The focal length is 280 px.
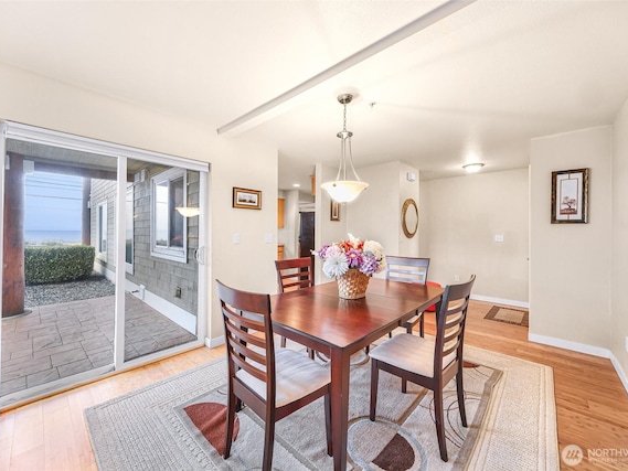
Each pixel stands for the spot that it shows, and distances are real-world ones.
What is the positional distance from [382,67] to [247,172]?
1966mm

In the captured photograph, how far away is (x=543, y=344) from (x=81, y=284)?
4.73m

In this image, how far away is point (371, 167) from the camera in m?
4.60

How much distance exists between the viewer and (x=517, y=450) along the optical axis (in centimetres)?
161

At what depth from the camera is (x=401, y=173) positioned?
4332mm

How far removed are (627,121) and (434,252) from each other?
360 centimetres

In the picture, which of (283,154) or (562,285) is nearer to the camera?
(562,285)

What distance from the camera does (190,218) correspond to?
10.3ft

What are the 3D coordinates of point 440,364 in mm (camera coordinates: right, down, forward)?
(686, 699, 1534)

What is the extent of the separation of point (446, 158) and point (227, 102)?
3.18m

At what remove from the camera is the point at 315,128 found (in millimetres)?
2996

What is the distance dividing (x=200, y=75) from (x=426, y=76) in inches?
63.1

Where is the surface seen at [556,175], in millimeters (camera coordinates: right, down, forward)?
(2662, -656, 3125)

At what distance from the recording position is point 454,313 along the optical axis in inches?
60.1

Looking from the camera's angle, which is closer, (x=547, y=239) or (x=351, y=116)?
(x=351, y=116)

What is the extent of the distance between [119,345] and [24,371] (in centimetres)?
60

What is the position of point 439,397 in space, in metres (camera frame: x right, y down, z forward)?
(0.68, 0.88, 1.54)

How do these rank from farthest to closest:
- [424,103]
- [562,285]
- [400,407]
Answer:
[562,285]
[424,103]
[400,407]

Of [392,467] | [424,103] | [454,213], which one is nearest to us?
[392,467]

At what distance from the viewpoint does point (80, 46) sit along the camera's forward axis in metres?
1.69

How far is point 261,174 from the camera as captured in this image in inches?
137

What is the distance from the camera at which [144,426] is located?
1778 mm

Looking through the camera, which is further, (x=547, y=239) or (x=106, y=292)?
(x=547, y=239)
